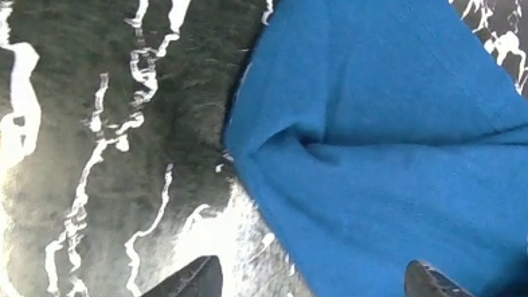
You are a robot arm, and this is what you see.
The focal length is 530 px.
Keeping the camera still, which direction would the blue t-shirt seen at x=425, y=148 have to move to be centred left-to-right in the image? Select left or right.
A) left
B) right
A
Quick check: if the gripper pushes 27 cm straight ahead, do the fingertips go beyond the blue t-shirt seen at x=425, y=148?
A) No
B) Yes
B
